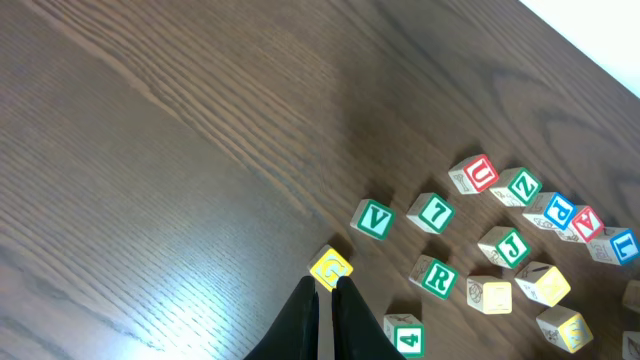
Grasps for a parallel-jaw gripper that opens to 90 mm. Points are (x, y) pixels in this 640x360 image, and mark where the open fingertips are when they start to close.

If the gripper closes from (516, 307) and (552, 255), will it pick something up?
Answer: Yes

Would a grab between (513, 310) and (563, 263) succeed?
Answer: Yes

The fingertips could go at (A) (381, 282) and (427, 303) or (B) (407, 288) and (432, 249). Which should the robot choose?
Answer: B

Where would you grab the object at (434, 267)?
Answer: [[413, 294], [444, 255]]

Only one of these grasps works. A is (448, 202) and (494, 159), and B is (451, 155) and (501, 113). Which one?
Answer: A

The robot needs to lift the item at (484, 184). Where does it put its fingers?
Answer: [[452, 156], [483, 193]]

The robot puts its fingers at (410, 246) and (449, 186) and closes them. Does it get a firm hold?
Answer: Yes

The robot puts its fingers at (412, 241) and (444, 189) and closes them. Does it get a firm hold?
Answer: Yes

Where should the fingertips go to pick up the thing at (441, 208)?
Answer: [[411, 184], [446, 235]]

